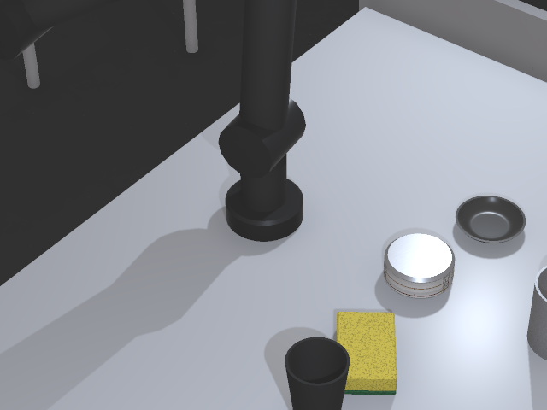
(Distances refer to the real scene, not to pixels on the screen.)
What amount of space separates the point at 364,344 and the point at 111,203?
1.379 ft

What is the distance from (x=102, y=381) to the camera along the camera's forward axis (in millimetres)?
1625

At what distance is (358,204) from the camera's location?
6.046ft

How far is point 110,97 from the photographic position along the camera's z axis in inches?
127.51

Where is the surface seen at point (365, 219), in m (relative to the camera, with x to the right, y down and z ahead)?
(0.117, 0.018, 1.822)

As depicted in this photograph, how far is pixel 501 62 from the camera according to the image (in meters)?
2.065

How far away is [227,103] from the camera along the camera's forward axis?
3.215 meters

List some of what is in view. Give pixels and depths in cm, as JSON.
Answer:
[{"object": "bowl", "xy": [490, 219], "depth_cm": 181.2}]

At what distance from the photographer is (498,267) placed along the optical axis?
5.748 feet

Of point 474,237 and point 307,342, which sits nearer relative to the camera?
point 307,342

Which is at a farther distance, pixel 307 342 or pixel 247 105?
pixel 247 105

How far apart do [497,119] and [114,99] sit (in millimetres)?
1434

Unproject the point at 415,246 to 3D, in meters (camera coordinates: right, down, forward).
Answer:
(0.172, 0.050, 1.732)

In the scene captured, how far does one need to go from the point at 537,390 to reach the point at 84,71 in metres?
1.933

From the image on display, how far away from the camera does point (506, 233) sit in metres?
1.792

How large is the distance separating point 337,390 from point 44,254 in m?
0.468

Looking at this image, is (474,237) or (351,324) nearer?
(351,324)

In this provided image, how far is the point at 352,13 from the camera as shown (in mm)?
3475
